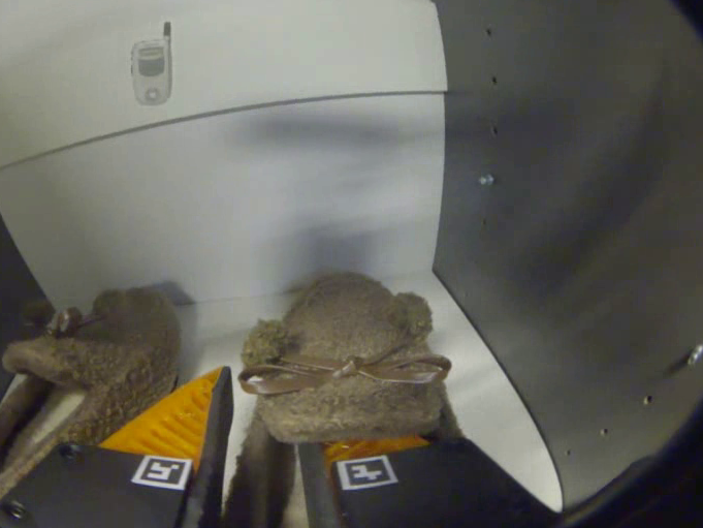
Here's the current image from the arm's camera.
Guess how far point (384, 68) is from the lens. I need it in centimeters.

17.4 centimeters.

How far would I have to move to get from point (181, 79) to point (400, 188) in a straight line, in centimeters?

16.4 centimeters.

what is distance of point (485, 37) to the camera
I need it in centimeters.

12.8 centimeters.

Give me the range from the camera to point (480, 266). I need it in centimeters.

20.9 centimeters.

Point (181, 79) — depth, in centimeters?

14.7 centimeters.

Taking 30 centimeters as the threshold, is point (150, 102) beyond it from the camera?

No.

